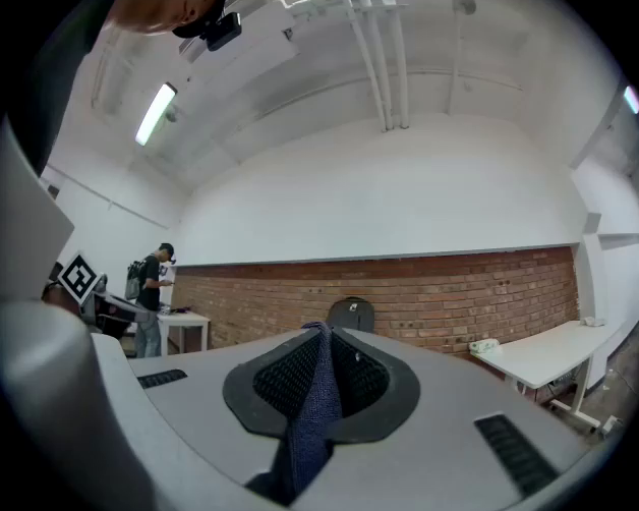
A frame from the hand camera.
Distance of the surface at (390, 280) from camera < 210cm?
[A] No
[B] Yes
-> [B]
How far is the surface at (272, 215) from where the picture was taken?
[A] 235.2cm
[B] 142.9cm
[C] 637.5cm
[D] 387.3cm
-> [B]
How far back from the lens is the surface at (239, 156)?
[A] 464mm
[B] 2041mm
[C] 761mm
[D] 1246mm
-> [B]
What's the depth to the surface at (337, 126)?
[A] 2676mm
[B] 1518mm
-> [B]
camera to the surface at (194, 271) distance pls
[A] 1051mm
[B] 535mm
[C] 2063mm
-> [C]
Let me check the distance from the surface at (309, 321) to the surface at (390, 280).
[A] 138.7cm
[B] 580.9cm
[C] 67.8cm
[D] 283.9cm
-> [C]
